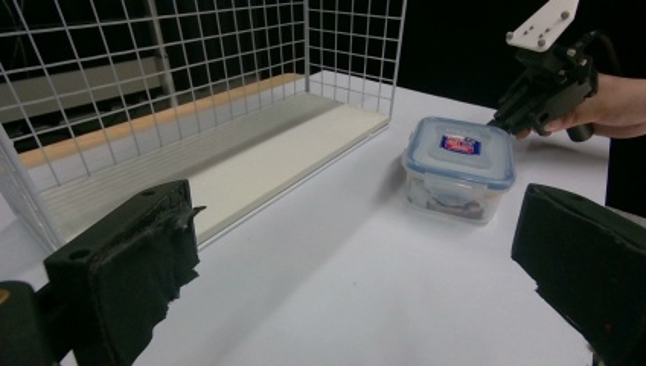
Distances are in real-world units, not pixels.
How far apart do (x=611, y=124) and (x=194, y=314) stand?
45.6 centimetres

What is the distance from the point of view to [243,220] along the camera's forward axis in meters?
0.294

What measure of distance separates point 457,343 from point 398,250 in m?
0.083

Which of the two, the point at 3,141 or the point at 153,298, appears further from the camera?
the point at 3,141

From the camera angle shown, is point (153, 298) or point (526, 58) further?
point (526, 58)

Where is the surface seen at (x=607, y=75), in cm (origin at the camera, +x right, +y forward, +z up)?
(30.3, 35.0, 11.5)

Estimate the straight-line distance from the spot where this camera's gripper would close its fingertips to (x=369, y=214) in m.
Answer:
0.201

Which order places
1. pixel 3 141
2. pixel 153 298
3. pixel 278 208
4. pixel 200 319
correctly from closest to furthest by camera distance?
pixel 153 298, pixel 3 141, pixel 200 319, pixel 278 208

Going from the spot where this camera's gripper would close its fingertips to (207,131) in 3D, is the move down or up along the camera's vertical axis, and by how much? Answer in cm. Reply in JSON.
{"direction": "up", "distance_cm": 7.2}

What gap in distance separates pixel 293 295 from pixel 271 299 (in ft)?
0.050

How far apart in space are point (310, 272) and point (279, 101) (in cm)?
32.4

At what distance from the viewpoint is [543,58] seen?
0.317m

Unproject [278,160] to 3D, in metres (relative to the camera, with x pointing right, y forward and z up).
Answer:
(-0.049, 0.361, 0.024)

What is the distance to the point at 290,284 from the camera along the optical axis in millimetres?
242

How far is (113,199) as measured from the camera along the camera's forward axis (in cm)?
29.6

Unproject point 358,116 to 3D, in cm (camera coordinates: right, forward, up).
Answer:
(5.0, 46.4, 9.3)

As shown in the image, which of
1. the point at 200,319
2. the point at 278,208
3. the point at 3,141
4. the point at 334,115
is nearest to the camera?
the point at 3,141

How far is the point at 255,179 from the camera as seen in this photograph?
0.330m

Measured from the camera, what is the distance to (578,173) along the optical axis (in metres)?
0.380

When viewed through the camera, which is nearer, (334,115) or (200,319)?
(200,319)

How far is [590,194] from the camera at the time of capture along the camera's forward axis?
1.135ft

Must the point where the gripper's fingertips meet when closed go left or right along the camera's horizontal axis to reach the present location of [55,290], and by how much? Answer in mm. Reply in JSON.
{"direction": "left", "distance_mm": 55}

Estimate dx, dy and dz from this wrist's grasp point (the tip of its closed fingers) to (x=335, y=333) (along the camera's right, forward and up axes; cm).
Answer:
(-0.1, 9.7, -8.8)

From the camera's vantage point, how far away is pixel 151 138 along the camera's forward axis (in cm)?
40.5

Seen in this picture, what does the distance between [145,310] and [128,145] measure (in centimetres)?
37.8

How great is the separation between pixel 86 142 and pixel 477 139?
449 millimetres

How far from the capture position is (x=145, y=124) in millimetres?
444
